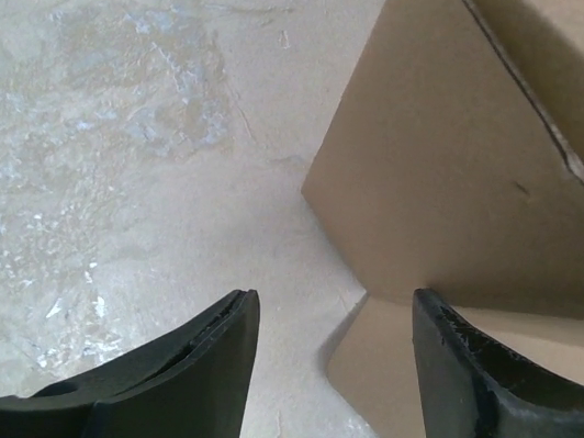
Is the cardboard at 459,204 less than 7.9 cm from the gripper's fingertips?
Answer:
yes
